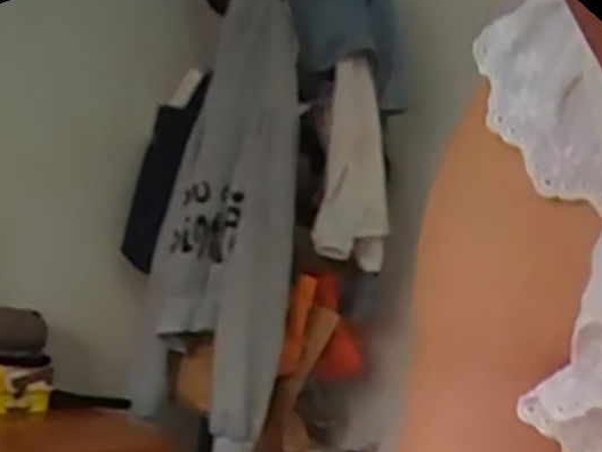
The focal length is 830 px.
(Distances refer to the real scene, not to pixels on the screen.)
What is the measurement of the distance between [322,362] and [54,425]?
0.599 m

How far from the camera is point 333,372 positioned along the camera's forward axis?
6.350 feet

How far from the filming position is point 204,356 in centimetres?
177.8

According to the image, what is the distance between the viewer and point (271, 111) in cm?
163.5

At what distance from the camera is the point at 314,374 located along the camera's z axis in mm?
1870

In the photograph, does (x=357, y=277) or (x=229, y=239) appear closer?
(x=229, y=239)

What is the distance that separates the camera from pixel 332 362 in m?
1.908

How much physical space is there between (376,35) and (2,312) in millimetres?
1069

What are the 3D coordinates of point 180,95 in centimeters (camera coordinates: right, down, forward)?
(-25.7, -27.8, 176.1)

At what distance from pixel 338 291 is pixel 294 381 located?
0.724 ft

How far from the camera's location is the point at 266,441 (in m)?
1.746

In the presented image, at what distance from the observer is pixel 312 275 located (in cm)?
179.4

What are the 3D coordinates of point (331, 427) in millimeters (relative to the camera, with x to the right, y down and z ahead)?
(76, 509, 2102)

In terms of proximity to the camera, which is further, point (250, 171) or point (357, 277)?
point (357, 277)

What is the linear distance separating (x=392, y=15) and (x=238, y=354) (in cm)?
78.8

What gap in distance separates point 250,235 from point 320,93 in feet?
1.130

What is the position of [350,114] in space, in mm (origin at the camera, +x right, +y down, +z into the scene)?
(103, -232, 1743)

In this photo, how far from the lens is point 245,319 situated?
1584 mm

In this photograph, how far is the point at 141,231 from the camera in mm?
1760

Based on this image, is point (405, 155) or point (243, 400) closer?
point (243, 400)

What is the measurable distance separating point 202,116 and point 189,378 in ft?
1.890
